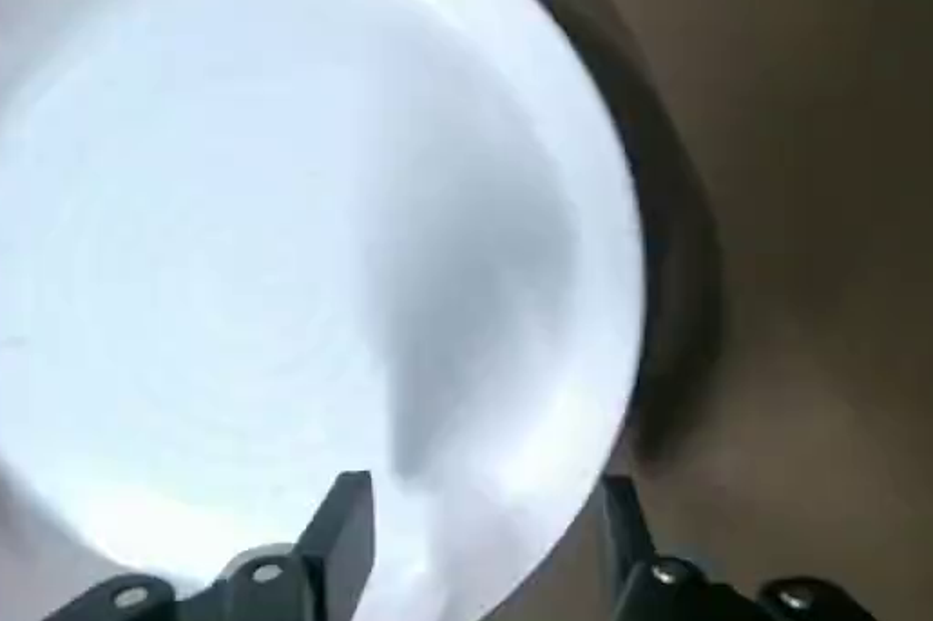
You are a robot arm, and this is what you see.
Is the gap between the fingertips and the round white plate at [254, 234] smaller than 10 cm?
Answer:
yep
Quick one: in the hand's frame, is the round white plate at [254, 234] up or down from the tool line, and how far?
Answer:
up: 5.9 cm
